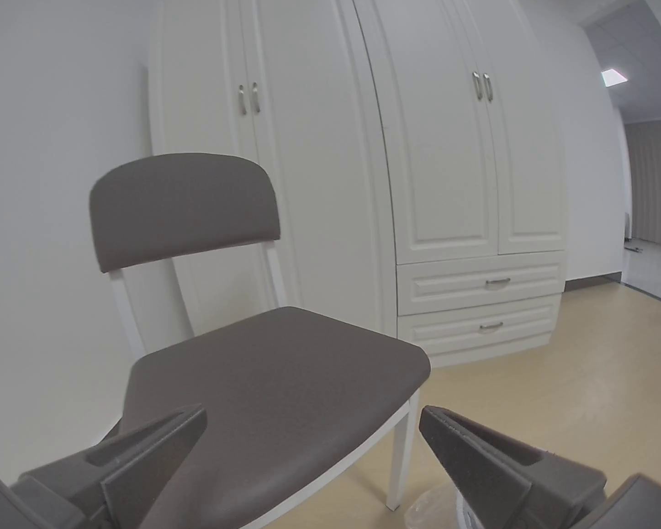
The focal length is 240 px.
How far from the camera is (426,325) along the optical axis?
2.726 feet

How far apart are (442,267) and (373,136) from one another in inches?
18.90

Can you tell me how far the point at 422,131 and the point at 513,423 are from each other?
0.956m

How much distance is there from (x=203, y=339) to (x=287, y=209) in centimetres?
48.7

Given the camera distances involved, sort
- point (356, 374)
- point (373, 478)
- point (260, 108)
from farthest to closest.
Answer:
point (260, 108) > point (373, 478) > point (356, 374)

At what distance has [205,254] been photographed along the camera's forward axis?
769 mm

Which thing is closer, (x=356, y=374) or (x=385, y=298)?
(x=356, y=374)

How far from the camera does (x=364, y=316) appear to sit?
82.2 cm

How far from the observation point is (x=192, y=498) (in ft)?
0.346

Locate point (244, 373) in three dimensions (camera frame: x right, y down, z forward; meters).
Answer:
(-0.113, 0.143, 0.277)

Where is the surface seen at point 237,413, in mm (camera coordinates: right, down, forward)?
(-96, 154, 205)

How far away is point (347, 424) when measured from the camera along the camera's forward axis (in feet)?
0.620

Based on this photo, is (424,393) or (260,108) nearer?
(260,108)

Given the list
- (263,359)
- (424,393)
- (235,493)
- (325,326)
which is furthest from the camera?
(424,393)

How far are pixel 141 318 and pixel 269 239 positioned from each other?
70.6 cm

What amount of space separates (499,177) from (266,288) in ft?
3.001

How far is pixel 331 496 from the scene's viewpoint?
0.408 m

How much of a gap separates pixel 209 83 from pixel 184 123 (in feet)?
0.536

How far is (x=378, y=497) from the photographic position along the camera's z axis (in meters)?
0.392

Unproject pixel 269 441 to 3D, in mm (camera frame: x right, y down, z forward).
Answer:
(-52, 156, 170)

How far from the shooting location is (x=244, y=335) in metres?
0.389

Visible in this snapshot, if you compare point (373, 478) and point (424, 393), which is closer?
point (373, 478)

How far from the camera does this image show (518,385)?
67.8 cm
